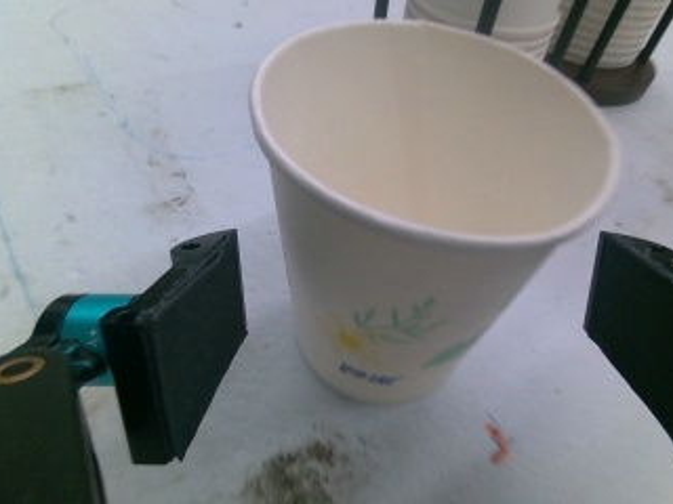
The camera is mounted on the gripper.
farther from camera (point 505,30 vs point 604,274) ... point 505,30
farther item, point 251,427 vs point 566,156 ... point 251,427
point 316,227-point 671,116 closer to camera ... point 316,227
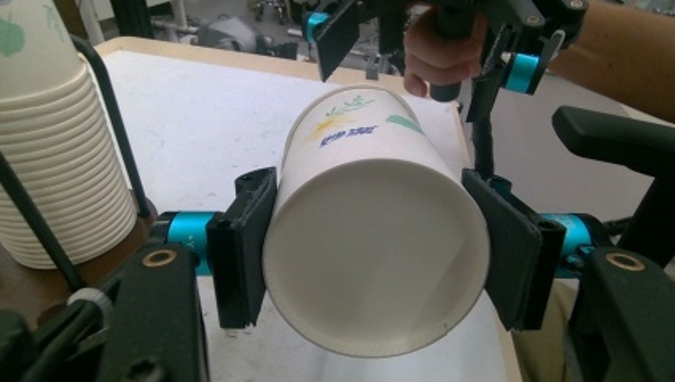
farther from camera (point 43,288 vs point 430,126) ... point 430,126
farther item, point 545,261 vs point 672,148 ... point 672,148
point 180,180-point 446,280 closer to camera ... point 446,280
